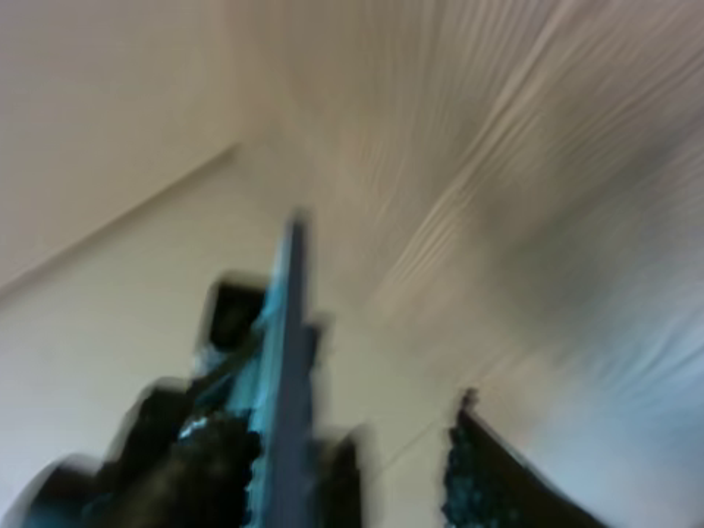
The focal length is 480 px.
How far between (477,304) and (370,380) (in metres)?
0.429

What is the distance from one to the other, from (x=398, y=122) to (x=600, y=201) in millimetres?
171

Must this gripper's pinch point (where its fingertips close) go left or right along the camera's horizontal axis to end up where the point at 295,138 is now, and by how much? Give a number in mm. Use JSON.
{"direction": "left", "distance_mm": 69}

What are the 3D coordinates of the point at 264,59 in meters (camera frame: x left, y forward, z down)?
(0.093, 0.506, -0.218)

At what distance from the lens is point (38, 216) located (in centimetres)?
68.0

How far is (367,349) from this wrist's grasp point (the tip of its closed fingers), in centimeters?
77.9

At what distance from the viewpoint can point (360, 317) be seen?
0.879 m

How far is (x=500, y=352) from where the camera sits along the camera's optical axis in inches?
19.44

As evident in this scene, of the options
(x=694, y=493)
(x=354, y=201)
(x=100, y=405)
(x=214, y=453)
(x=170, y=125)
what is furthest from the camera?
(x=100, y=405)

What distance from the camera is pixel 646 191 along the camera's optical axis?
0.235m

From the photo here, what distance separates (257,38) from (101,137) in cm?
28.7

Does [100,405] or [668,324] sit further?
[100,405]

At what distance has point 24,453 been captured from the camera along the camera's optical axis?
0.763 m

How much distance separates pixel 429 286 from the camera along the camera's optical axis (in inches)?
21.03

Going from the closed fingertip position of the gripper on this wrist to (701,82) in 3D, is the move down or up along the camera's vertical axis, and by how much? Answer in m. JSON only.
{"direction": "up", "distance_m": 0.106}

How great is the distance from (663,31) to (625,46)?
1.6cm

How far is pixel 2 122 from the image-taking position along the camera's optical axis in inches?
20.45

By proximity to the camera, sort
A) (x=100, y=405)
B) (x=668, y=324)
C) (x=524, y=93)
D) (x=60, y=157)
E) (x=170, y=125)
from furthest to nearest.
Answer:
1. (x=100, y=405)
2. (x=170, y=125)
3. (x=60, y=157)
4. (x=668, y=324)
5. (x=524, y=93)

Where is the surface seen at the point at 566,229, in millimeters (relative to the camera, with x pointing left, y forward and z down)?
(-135, 297, -22)

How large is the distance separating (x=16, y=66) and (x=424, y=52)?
431mm

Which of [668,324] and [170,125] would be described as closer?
[668,324]

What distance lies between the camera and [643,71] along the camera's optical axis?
0.199m

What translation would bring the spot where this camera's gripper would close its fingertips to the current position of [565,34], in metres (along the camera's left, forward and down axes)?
(-0.098, 0.122, -0.140)

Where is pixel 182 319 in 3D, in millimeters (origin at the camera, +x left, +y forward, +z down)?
(301, 848, 98)

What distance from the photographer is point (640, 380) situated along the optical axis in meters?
0.335

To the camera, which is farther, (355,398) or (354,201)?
(355,398)

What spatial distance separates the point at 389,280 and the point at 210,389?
469mm
